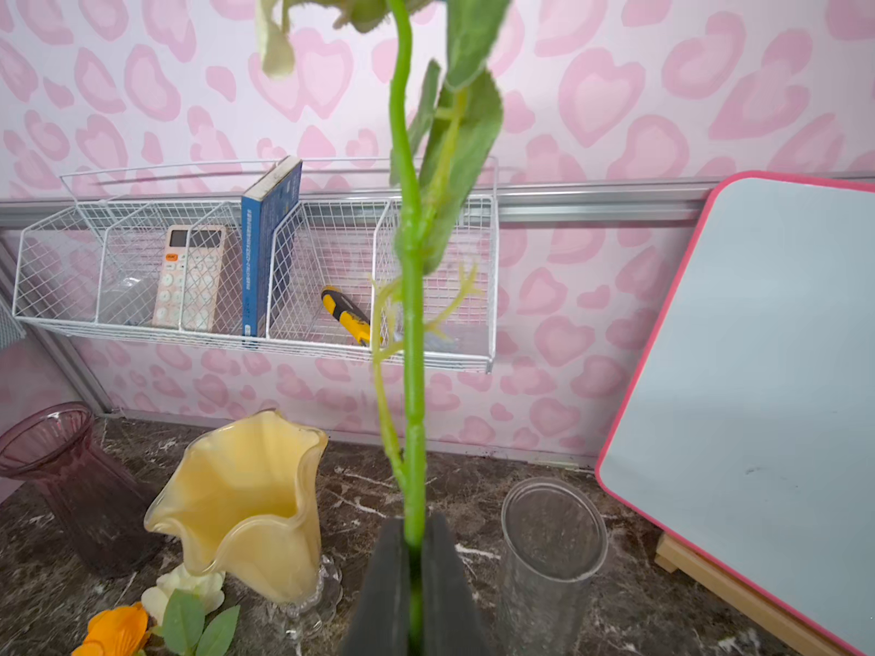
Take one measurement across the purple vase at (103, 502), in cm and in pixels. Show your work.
Real size ≈ 22.6 cm
Opposite edges: (19, 423), (156, 552)
Size in the image = √((156 - 19)² + (552 - 423)²) = 188 px
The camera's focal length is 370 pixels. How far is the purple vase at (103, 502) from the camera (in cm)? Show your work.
Distance = focal length × real size / size in the image = 370 × 22.6 / 188 = 44.5 cm
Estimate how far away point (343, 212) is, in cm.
43.0
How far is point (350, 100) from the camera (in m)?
0.40
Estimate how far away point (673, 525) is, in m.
0.41
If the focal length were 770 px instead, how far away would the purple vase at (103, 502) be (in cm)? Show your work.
Distance = focal length × real size / size in the image = 770 × 22.6 / 188 = 92.6 cm
